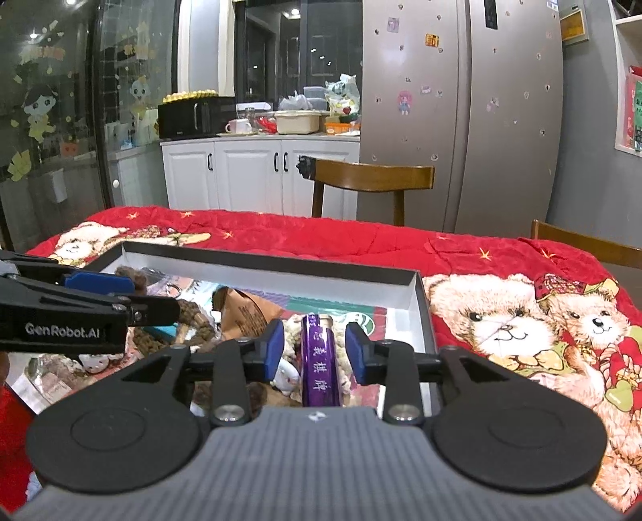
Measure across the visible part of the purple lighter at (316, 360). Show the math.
Actual size ≈ 2.0 cm
Edge pixels: (301, 360), (335, 360)
Size in the image = 335 − 301 = 34 px
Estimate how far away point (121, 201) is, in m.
1.66
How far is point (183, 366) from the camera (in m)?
0.08
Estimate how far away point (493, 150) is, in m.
1.04
